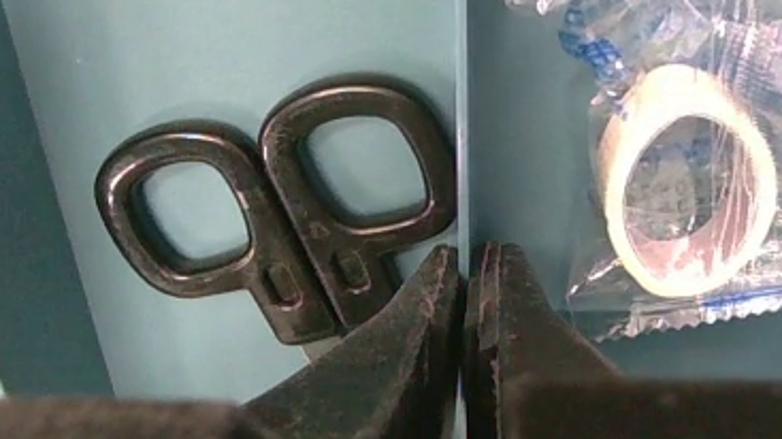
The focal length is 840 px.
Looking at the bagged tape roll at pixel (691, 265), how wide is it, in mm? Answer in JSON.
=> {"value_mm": 31}
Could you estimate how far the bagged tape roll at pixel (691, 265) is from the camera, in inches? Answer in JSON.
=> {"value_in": 6.1}
